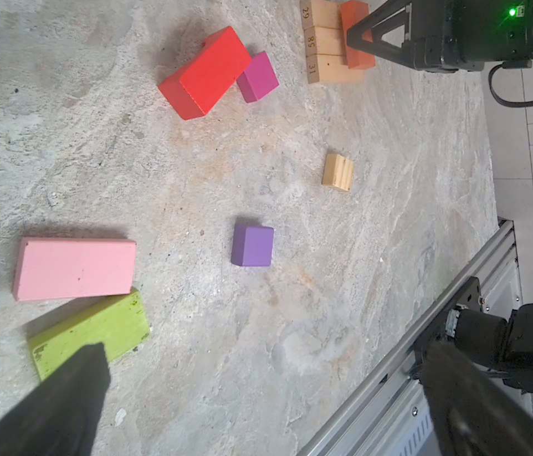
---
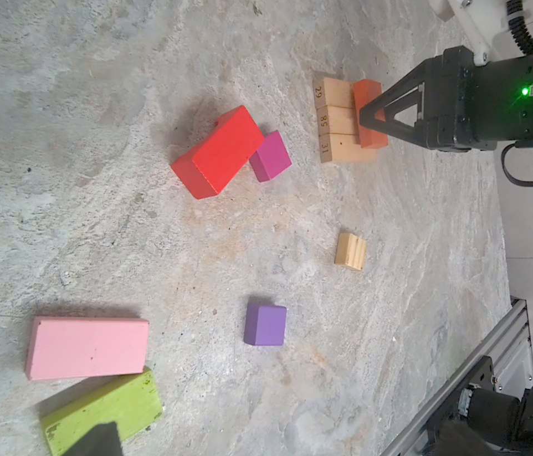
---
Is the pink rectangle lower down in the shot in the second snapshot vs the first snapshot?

yes

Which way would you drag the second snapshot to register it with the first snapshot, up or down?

up

